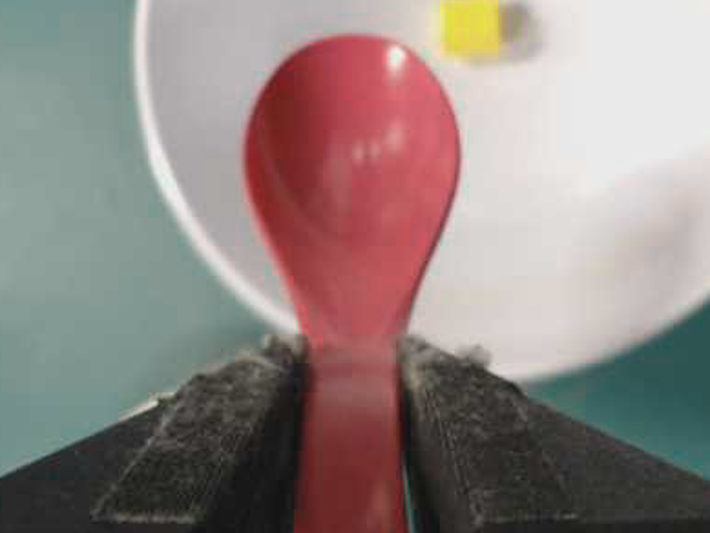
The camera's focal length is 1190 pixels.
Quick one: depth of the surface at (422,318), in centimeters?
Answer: roughly 27.3 cm
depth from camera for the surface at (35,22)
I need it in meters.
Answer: roughly 0.366 m
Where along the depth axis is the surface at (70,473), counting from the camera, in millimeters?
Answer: roughly 99 mm
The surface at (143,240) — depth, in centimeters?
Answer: roughly 34.8 cm
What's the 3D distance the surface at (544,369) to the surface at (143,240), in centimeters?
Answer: roughly 15.2 cm
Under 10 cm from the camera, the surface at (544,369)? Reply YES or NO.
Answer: NO
